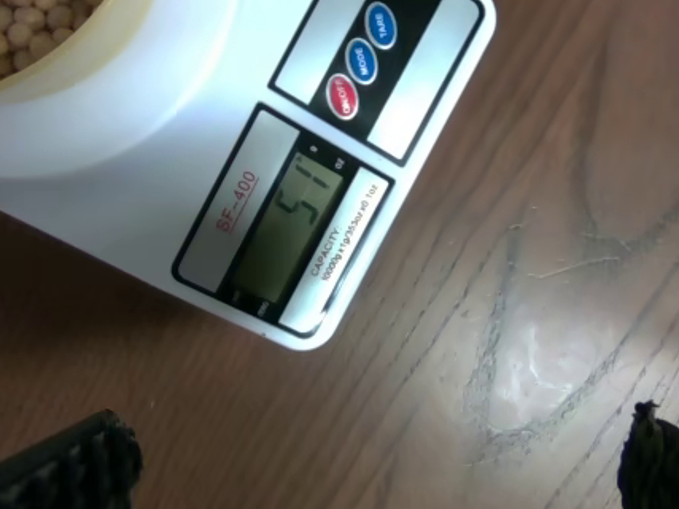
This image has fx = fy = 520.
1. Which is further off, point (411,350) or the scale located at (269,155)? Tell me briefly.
Comparing the scale located at (269,155) and point (411,350), the more distant object is point (411,350).
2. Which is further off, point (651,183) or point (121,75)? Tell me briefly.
Comparing point (121,75) and point (651,183), the more distant object is point (651,183).
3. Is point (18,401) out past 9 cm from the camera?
Yes.
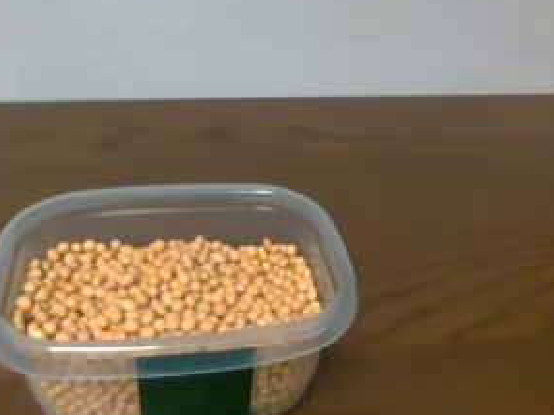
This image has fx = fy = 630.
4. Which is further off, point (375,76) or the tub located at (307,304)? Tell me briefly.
Comparing the tub located at (307,304) and point (375,76), the more distant object is point (375,76).
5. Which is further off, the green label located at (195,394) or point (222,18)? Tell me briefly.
Comparing point (222,18) and the green label located at (195,394), the more distant object is point (222,18).
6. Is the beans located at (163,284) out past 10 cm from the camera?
Yes.
